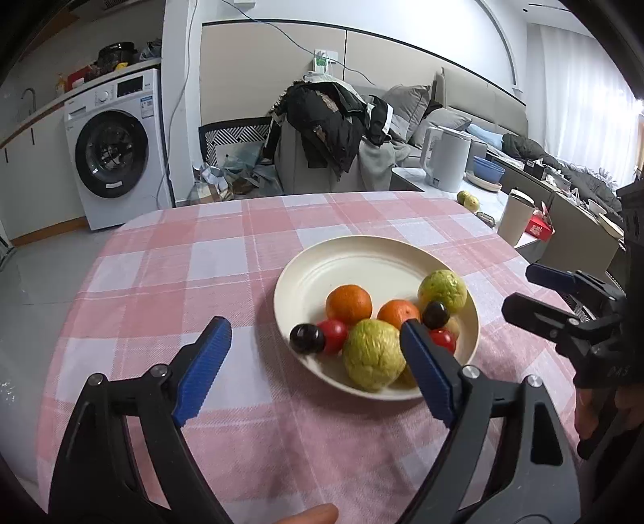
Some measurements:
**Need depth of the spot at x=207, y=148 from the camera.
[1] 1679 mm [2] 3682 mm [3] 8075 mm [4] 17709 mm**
[1] 1679 mm

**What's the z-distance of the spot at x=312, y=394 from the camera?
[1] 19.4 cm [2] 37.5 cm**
[1] 19.4 cm

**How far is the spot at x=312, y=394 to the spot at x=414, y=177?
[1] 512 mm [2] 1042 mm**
[2] 1042 mm

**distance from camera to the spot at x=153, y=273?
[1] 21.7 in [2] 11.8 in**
[2] 11.8 in

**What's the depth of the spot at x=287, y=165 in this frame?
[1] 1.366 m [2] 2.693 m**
[1] 1.366 m

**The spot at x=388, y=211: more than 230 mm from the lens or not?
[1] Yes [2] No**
[1] Yes

